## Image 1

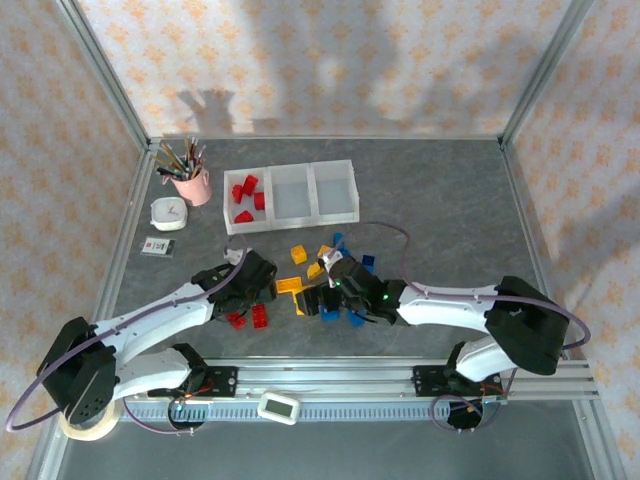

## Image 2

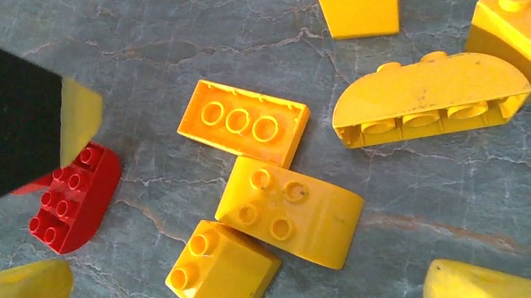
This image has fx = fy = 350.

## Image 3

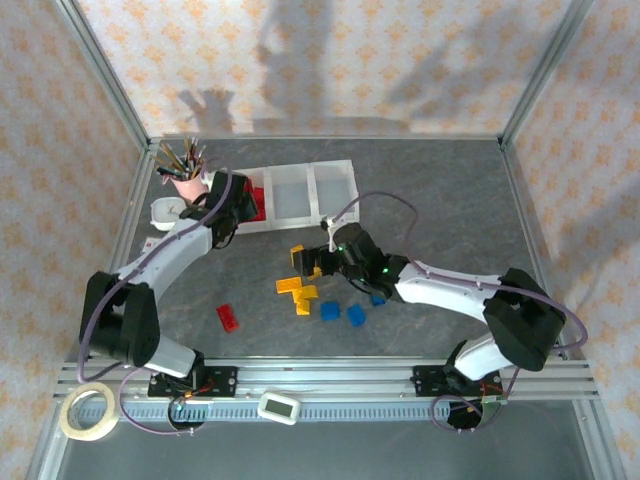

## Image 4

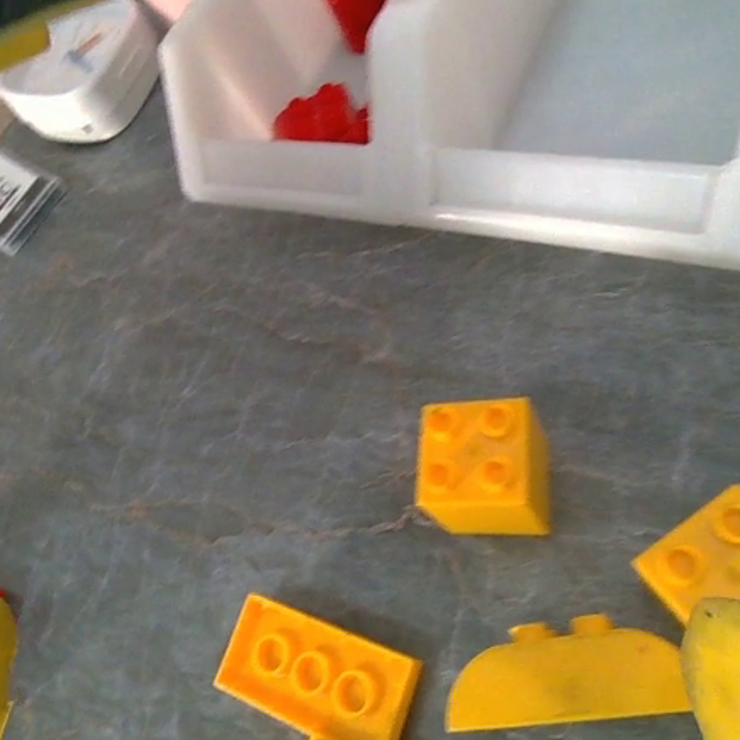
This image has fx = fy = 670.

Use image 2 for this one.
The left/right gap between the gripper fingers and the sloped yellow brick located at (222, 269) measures 11 millimeters left.
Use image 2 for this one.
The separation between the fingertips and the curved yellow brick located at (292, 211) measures 53 millimeters.
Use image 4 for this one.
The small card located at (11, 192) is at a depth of 429 millimeters.
